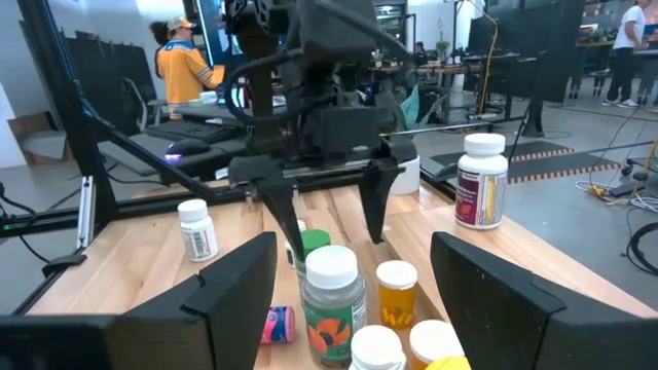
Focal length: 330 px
1. Order the surface at [241, 286] and the surface at [460, 173] by distance to the camera: which is closest?
the surface at [241, 286]
2. Please compare the surface at [519, 33] and the surface at [467, 148] and say which is nearer to the camera.
the surface at [467, 148]
3. Depth-wise, the surface at [399, 346] or the surface at [185, 138]: which comes first?
the surface at [399, 346]
4. how far is it the surface at [185, 138] to the surface at [519, 33]
Roughly is fine.
360 cm
